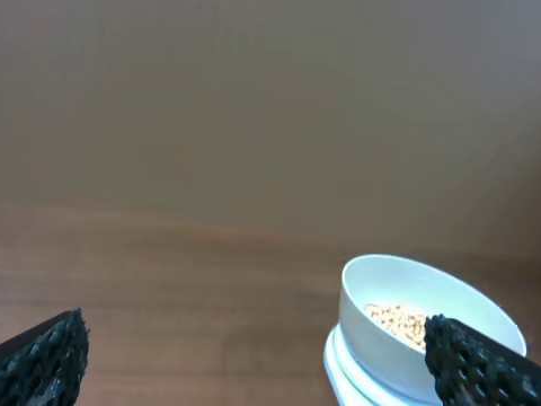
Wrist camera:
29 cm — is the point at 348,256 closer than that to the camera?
no

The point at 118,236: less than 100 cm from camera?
yes

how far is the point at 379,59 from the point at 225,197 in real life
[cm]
Just about 33.8 cm.

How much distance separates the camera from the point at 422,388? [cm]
29.2 cm.

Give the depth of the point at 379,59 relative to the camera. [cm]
58.8 cm, roughly.

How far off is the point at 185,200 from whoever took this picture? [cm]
It's 61.9 cm away.

